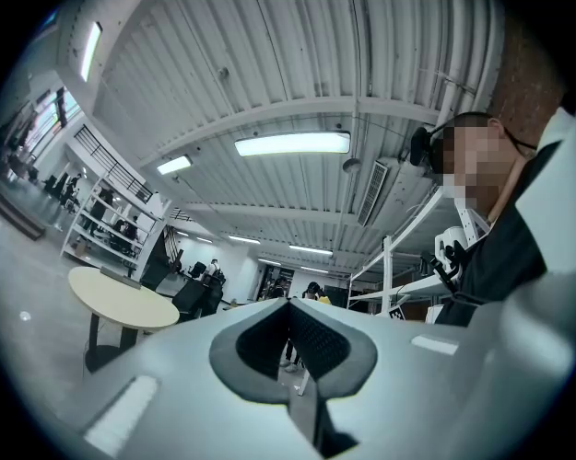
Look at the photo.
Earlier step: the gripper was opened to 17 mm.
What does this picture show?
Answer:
It shows a wide-angle view from a gripper's camera inside a large room with tables, shelves and people.
How much more remote from the camera is pixel column 191, row 209 than the light strip seen at column 292, row 143 in feet? A rough figure will do. Digits only.
Answer:
9
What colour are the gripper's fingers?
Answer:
The gripper's fingers are black.
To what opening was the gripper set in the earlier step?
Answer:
The gripper was opened to 17 mm.
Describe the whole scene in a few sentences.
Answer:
A fisheye view shows a large indoor workspace with a ribbed ceiling and bright rectangular lights. A person with a pixelated face and a headset is on the right, with white shelving nearby, while a rounded table stands on the left. Dark gripper fingers on a pale body fill the lower middle, and more people and furniture are visible in the background.
Is pixel column 187, row 235 nearer to the camera than pixel column 360, row 145, or the other way round?
Answer:
pixel column 360, row 145
